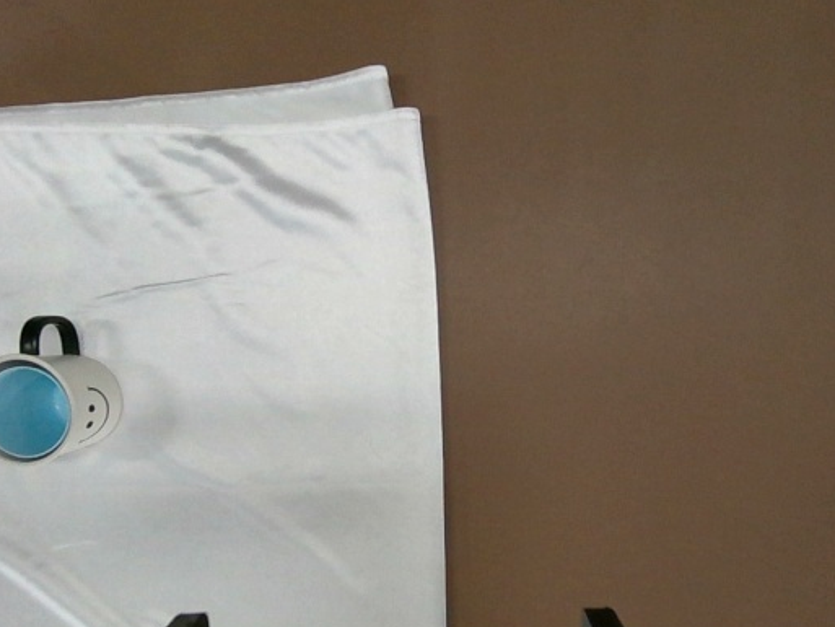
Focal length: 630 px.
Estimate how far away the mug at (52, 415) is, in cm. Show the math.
Real size ≈ 9.3 cm
Endpoints: (7, 357), (78, 448)
Apparent size = √((78 - 7)² + (448 - 357)²) = 115 px
Distance from the camera = focal length × real size / apparent size = 630 × 9.3 / 115 = 50.9 cm
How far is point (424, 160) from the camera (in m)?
0.566
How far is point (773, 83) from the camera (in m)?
0.550
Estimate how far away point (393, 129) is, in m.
0.561
